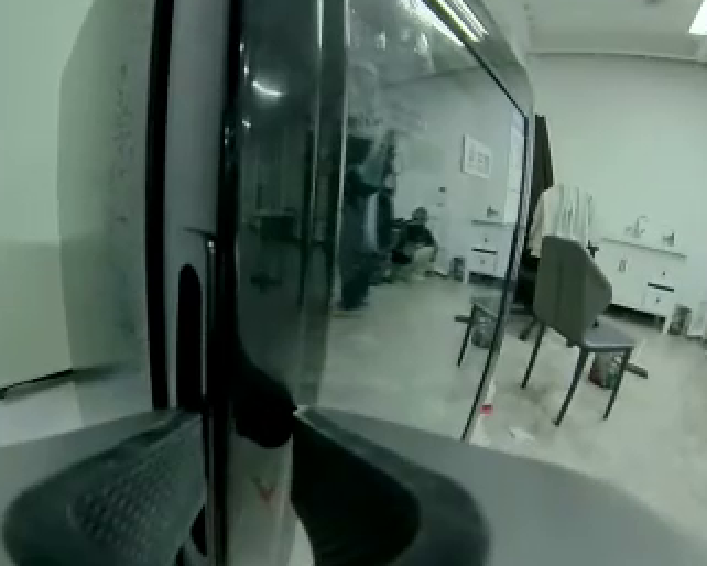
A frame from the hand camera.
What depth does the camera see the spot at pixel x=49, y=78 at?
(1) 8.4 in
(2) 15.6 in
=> (2)
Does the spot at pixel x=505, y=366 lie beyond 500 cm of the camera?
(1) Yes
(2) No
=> (2)
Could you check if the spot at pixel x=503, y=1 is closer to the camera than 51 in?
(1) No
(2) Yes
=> (1)
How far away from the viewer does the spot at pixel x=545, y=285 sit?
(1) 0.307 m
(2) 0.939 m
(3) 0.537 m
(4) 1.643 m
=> (4)
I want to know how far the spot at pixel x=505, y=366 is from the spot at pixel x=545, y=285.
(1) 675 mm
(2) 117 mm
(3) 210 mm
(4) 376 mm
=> (1)
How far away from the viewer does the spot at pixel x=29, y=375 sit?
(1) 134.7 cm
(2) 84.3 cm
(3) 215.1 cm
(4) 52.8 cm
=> (4)
